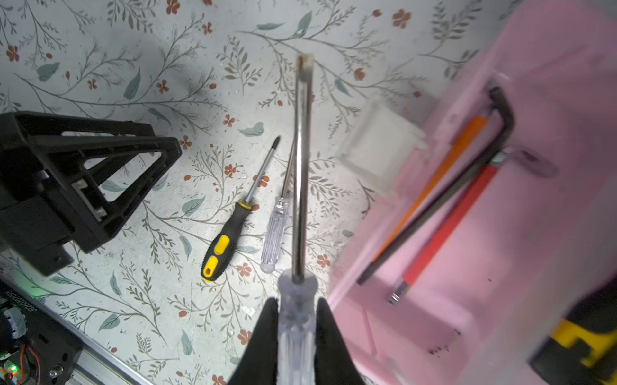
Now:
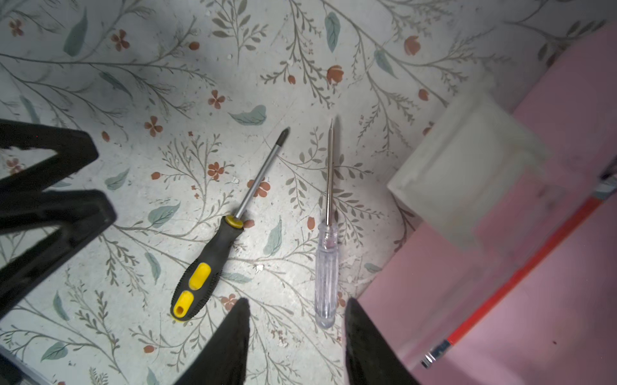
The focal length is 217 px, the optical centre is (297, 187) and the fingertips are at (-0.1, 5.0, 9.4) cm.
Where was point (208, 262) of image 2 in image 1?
[227, 234]
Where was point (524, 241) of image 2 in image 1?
[414, 185]
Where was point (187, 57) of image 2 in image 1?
[208, 94]
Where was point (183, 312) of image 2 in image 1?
[210, 273]
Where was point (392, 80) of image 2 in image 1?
[348, 98]
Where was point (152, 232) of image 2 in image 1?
[184, 220]
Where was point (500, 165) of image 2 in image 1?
[402, 141]
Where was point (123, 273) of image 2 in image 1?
[163, 253]
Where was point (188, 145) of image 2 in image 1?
[210, 154]
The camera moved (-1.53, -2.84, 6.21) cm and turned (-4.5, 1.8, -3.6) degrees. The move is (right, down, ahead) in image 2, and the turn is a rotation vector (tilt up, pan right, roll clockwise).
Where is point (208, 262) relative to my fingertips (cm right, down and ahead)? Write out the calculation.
Same point in image 1: (227, 234)
Lens distortion: small
With the camera's turn undone = (227, 234) rotated by (4.5, -1.8, 3.6) degrees = (218, 212)
Shift in y = 212 - 262 = -50 px
Pixels from centre = 212 - 187 = 25 px
Depth = (focal length · move down - pixels from centre · move ahead) / shift = (217 · (-2.84) - 25 · 6.21) / (-50) = (-616.28 - 155.25) / (-50) = -771.53 / (-50) = 15.4 cm
Right of the camera ≈ -6.3 cm
Down from the camera ≈ 5.0 cm
Offset = (right, down, depth) - fingertips = (-6.3, 5.0, 15.4) - (-0.1, 5.0, 9.4) = (-6.2, 0.0, 6.0) cm
Is that point where the fingertips would close? no
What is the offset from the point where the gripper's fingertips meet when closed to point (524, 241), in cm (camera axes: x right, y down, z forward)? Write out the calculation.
Same point in image 1: (414, 185)
Lens distortion: small
With the camera's turn undone = (414, 185) rotated by (4.5, -1.8, 3.6) degrees = (406, 175)
Shift in x = 406 - 524 = -118 px
Pixels from centre = 406 - 297 = 109 px
Depth = (focal length · move right - pixels from centre · move ahead) / shift = (217 · (-1.53) - 109 · 6.21) / (-118) = (-332.01 - 676.89) / (-118) = -1008.9 / (-118) = 8.5 cm
Right of the camera = (x - centre x) · depth / focal length = (524 - 297) · 8.5 / 217 = 8.9 cm
Down from the camera = (y - centre y) · depth / focal length = (241 - 187) · 8.5 / 217 = 2.1 cm
Offset = (right, down, depth) - fingertips = (8.9, 2.1, 8.5) - (-0.1, 5.0, 9.4) = (9.0, -2.9, -0.9) cm
Is that point where the fingertips would close? no
